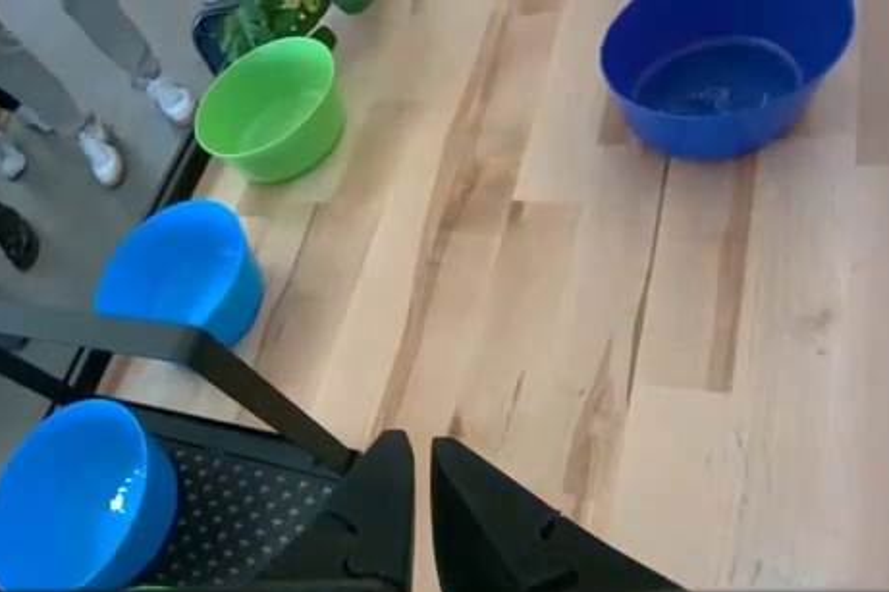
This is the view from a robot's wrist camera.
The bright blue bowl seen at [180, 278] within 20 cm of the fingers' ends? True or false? False
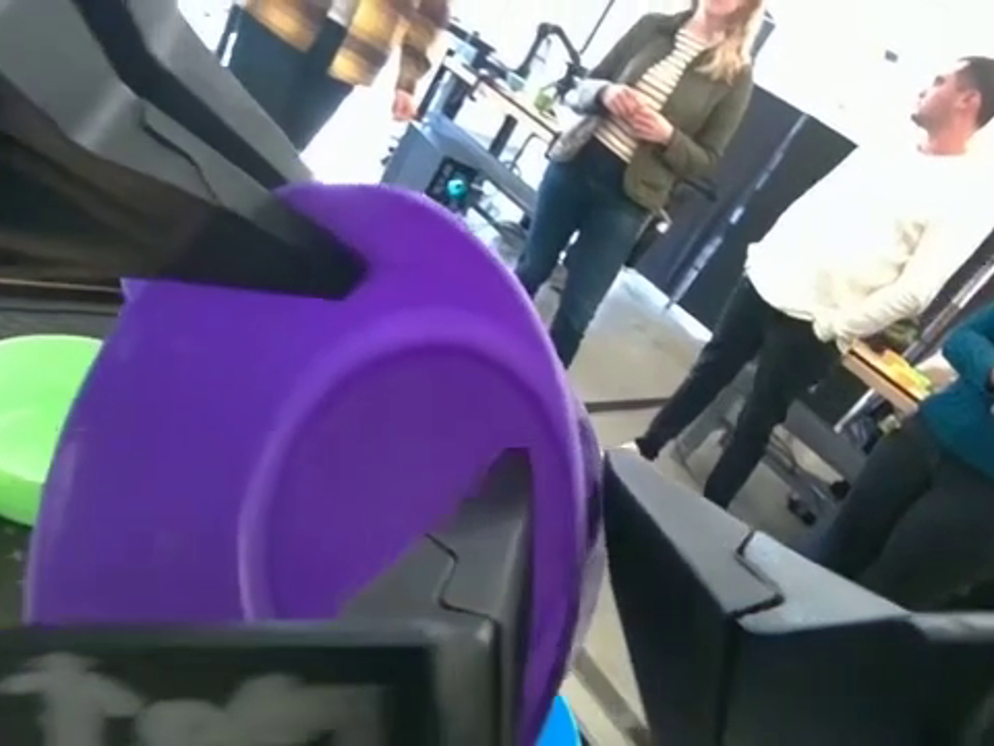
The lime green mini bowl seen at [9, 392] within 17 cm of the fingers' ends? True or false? False
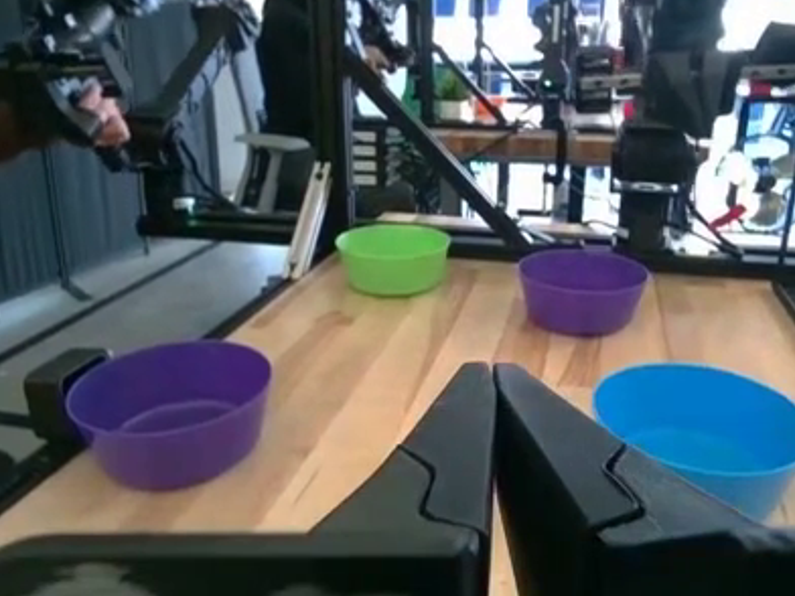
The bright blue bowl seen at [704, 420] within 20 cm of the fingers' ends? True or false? False
